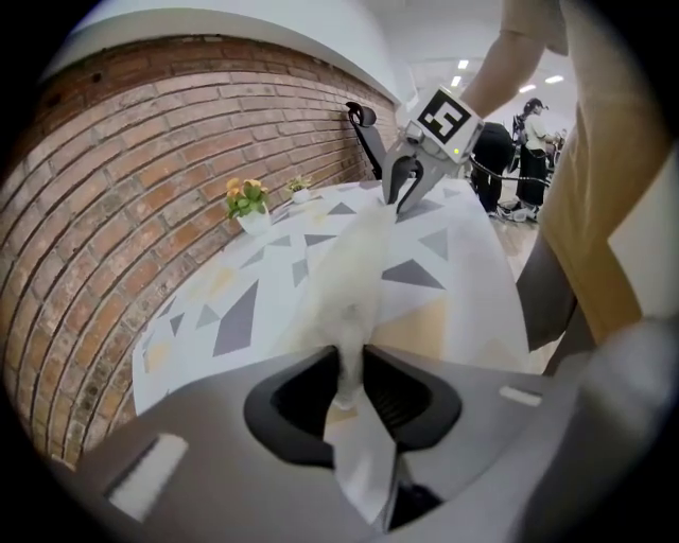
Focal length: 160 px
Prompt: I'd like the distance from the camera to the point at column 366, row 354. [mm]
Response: ~100 millimeters.

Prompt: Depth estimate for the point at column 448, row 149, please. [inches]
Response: ~5.8 inches.

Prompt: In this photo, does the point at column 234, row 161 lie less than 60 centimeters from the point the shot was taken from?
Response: Yes.

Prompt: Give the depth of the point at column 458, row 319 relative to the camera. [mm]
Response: ~117 millimeters.

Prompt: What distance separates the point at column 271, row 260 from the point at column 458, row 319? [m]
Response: ~0.282 meters.

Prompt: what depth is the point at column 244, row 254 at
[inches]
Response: ~12.9 inches.

